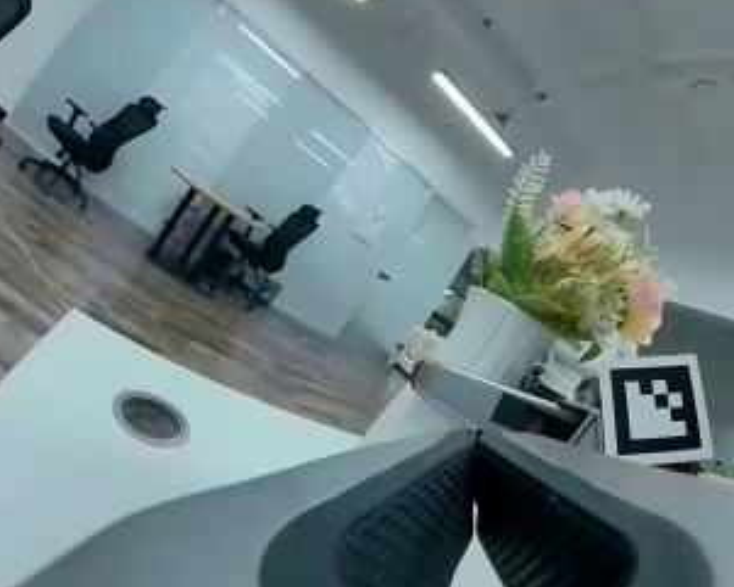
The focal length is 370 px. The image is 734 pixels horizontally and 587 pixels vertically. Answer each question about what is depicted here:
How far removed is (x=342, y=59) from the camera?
13.262 feet

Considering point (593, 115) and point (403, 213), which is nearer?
point (593, 115)

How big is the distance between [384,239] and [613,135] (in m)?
3.192

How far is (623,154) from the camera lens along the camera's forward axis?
11.491ft

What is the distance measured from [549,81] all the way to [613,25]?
121.9 cm

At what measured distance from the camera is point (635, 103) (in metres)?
2.722

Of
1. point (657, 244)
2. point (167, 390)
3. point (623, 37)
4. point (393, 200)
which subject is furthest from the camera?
point (393, 200)

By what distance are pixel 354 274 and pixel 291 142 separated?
1806 mm

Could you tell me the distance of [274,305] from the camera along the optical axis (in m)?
4.569

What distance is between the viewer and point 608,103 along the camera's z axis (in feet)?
9.830

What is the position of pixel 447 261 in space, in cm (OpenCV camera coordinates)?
(116.5, -45.7, 529.2)

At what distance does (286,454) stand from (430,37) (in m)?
4.784

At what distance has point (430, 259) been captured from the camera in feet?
17.025

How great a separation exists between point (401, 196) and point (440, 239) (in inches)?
34.70

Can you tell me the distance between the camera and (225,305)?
3.488m

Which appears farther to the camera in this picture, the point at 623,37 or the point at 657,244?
the point at 657,244

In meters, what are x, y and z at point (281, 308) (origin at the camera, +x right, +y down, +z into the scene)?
(-1.035, 0.183, 4.604)

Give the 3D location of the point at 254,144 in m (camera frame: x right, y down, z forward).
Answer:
(-1.318, -1.632, 4.026)

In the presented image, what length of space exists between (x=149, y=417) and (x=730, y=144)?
14.106 ft

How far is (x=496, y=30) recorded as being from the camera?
10.702 feet

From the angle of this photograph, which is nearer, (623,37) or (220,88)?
(623,37)

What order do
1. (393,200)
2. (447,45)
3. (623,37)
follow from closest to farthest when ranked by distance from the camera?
1. (623,37)
2. (447,45)
3. (393,200)

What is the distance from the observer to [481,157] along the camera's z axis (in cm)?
502.4
